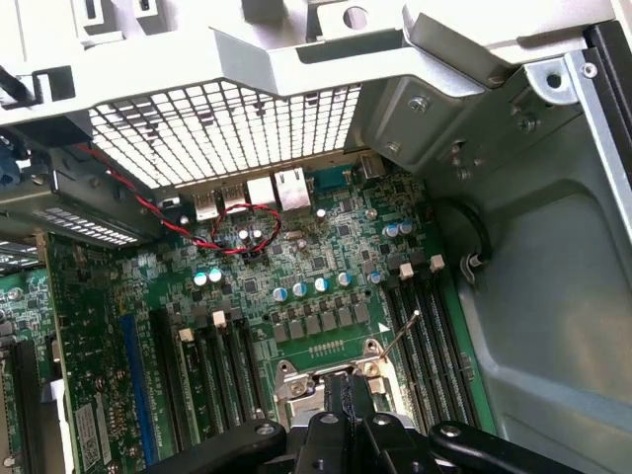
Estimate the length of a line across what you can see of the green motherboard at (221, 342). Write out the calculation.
True span ≈ 26.4 cm
Endpoints: (39, 377), (458, 298)
Apparent span = √((458 - 39)² + (377 - 298)²) = 426 px
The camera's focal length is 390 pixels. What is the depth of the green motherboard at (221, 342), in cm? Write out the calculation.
Distance = focal length × true span / apparent span = 390 × 26.4 / 426 = 24.2 cm
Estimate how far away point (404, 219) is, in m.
0.260
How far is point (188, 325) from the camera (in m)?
0.241
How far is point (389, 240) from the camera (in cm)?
25.7
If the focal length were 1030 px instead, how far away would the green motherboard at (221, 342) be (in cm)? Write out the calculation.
Distance = focal length × true span / apparent span = 1030 × 26.4 / 426 = 63.8 cm
